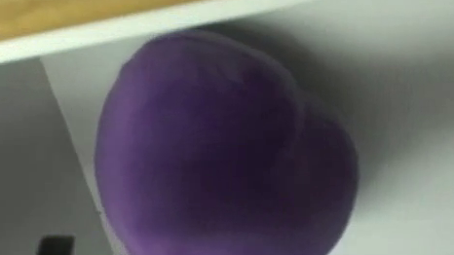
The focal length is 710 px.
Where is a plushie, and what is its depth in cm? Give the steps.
Pixel: (224, 164)
Endpoints: (101, 116), (348, 222)
Size in the image = sqrt((348 - 101)**2 + (222 - 116)**2) = 269 px
Actual size ~ 7.6 cm
Depth = focal length * actual size / size in the image = 710 * 7.6 / 269 = 20.1 cm
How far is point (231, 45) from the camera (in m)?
0.20
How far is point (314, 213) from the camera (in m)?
0.19
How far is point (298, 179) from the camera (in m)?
0.19
